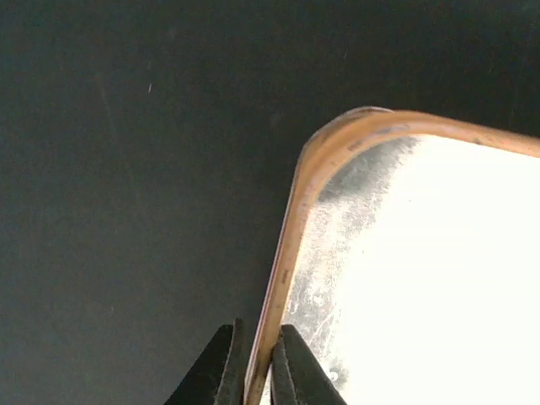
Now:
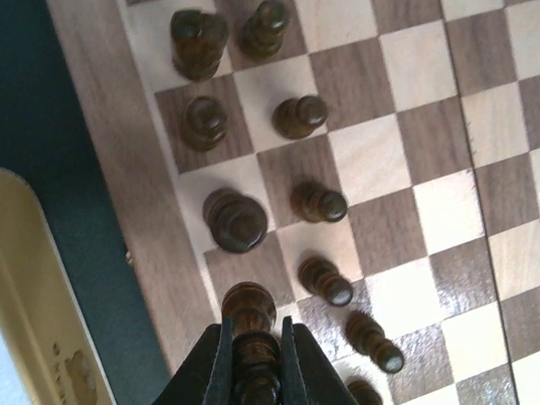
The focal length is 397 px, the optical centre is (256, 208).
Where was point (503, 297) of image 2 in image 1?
out of view
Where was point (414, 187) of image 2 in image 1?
out of view
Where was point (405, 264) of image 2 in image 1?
out of view
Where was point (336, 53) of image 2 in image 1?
out of view
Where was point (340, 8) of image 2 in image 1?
out of view
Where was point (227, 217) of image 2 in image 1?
out of view
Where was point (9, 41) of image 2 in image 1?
out of view
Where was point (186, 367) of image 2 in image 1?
on the gripper
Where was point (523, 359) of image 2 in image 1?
out of view
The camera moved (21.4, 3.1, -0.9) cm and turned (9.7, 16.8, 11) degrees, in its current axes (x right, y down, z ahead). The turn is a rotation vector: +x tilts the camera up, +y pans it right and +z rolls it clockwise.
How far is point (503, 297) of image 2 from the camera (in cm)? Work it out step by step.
Same point in image 1: out of view, so can't triangulate
Depth ≈ 17.5 cm
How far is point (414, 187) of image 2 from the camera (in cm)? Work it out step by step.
Same point in image 1: out of view, so can't triangulate
Depth ≈ 16.2 cm
